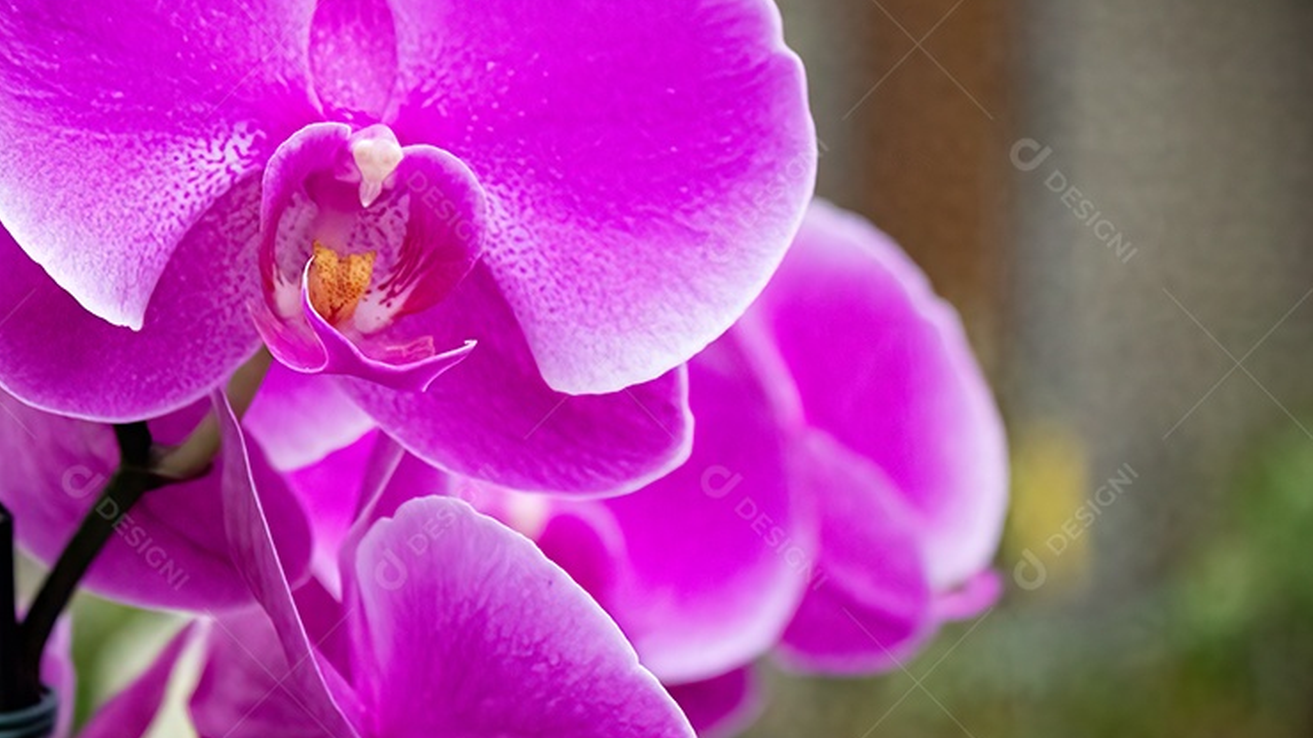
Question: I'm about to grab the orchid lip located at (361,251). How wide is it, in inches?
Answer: 0.9 inches

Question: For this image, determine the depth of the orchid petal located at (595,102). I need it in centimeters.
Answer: 20.7 centimeters

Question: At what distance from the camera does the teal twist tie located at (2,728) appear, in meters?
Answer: 0.221 meters

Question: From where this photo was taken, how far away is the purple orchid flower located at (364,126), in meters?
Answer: 0.211 meters

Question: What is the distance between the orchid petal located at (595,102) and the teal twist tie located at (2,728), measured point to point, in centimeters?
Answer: 9.7 centimeters

